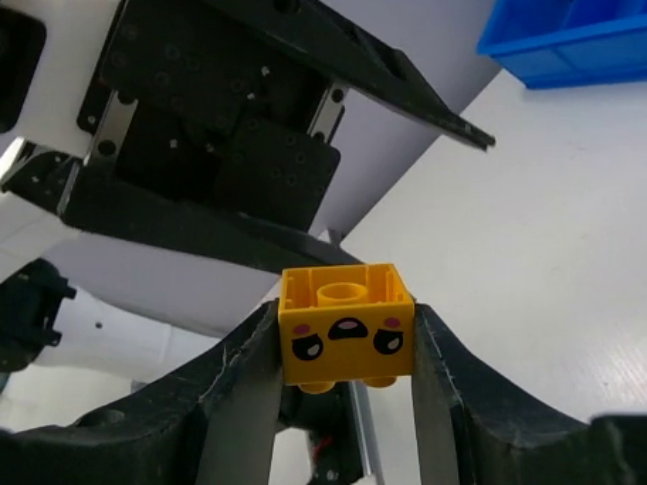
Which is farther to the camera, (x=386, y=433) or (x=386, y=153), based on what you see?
(x=386, y=153)

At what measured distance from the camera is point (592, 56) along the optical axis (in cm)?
49.2

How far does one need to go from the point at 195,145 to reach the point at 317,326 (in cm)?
11.1

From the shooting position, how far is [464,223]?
625mm

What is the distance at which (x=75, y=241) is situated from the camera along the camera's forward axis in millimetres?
857

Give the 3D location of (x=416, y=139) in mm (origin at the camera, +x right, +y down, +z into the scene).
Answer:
(131, -145, 776)

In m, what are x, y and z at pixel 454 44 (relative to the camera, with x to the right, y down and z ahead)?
(0.166, -0.250, 0.691)

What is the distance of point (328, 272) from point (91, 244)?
0.79 meters

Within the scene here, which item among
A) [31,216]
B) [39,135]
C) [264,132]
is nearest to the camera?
[39,135]

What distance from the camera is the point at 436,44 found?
69.0cm

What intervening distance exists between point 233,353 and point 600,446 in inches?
3.19

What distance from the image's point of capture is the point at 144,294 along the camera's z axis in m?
0.94

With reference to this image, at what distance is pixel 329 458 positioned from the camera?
2.138ft

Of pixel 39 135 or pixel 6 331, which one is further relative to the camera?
pixel 6 331

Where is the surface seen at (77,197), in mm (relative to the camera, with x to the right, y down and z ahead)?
(-81, -15, 191)

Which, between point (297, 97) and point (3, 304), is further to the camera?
point (3, 304)

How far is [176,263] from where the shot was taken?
90.6 centimetres

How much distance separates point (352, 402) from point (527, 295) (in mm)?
253

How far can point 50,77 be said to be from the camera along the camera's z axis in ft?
0.60

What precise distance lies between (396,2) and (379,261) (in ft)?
1.06

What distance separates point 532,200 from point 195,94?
43.6 centimetres

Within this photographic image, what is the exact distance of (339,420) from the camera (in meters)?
0.66

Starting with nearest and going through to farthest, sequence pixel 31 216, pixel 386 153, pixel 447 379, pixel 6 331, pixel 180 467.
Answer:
pixel 180 467, pixel 447 379, pixel 31 216, pixel 6 331, pixel 386 153
